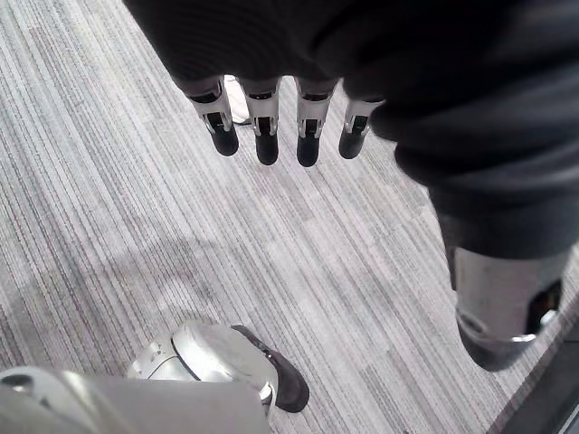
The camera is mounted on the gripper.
(1) What distance separates point (278, 321) from the camera in cm?
Solution: around 50.1 cm
(2) What's the z-distance of point (479, 220) from the camera in cm?
Solution: around 6.8 cm
(3) Depth of point (362, 170) from the viewer in cm?
Solution: around 65.3 cm
(4) Distance of point (520, 317) from the lens in cm?
Solution: around 8.0 cm
